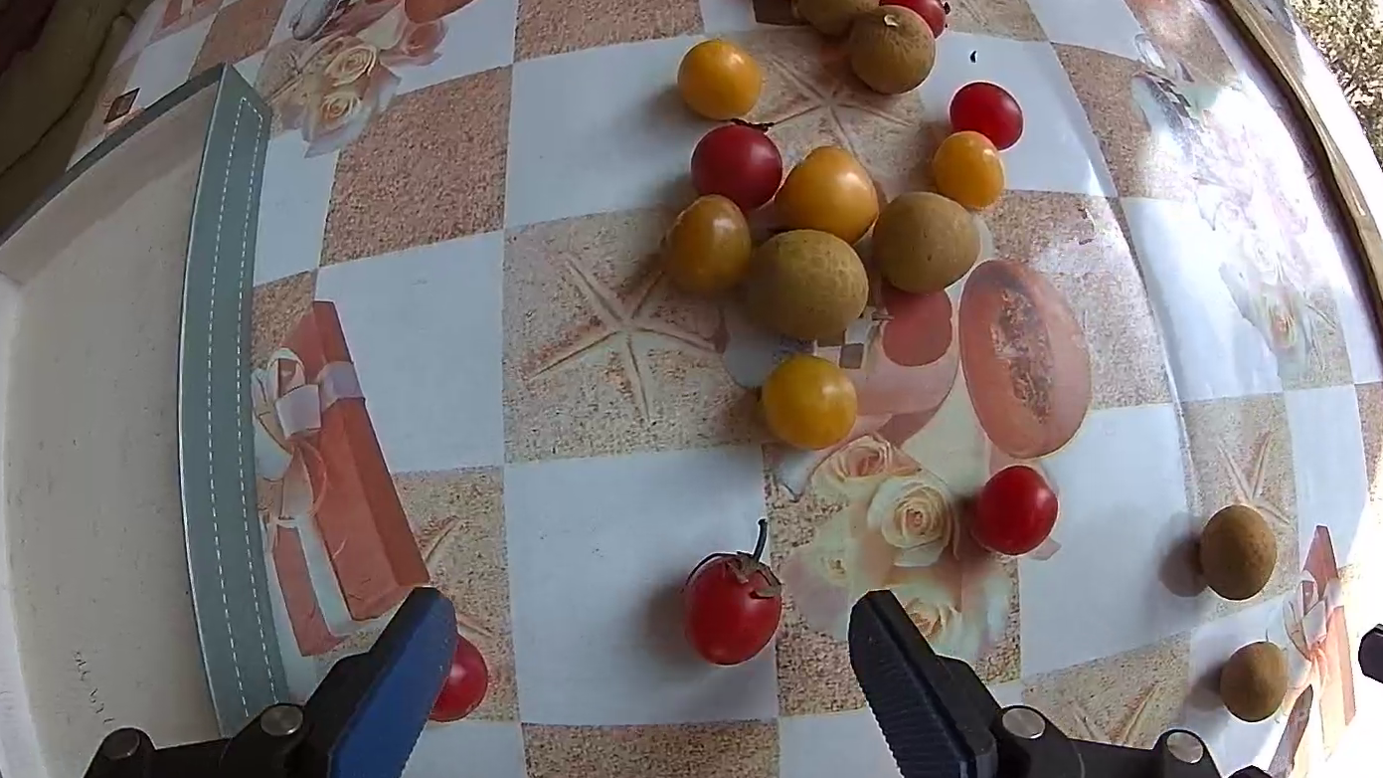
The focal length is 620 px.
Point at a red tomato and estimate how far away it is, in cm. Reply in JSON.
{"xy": [982, 105], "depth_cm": 13.4}
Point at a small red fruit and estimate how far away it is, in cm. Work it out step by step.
Pixel: (729, 595)
Edges: (684, 605), (779, 585)
Apparent span = √((779 − 684)² + (605 − 585)²) = 97 px
Actual span ≈ 2.0 cm
Depth = focal length × actual span ÷ apparent span = 620 × 2.0 ÷ 97 = 12.8 cm
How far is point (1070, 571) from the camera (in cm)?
12.8
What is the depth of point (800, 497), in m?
0.14
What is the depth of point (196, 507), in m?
0.13
